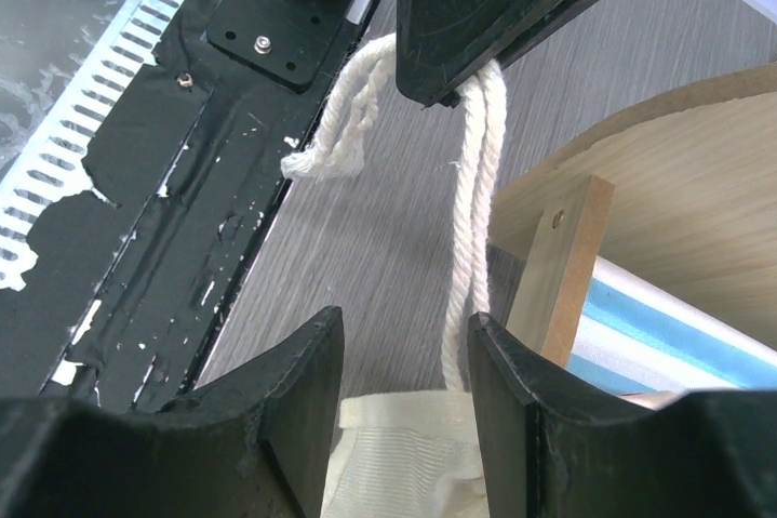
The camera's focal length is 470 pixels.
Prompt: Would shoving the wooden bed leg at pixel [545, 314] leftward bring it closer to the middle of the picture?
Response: yes

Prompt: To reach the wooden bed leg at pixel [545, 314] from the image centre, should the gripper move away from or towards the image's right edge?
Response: towards

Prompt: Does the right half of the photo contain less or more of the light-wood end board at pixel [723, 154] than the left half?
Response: more

